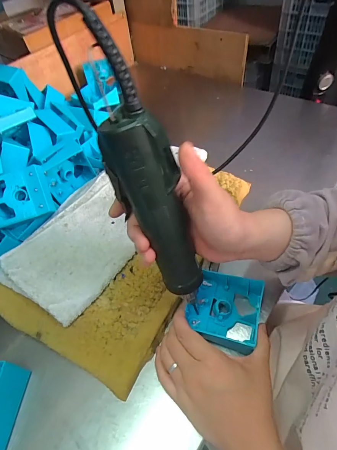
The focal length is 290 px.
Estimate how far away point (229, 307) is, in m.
0.357
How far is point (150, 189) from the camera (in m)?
0.239
